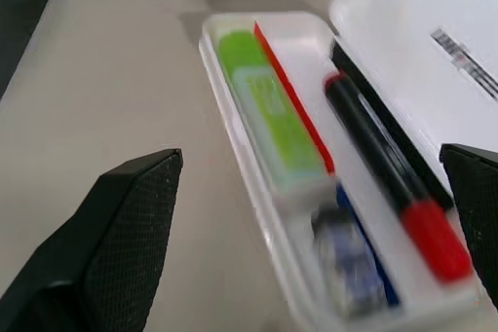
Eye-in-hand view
Question: A crop window starts centred on the image; to move it farther from the red marker at (422, 217), should it slide right or left?
Answer: left

Question: If the red marker at (422, 217) is handed over to where the green marker at (286, 149) sits, which way does it travel in the image, left or right?
Answer: left

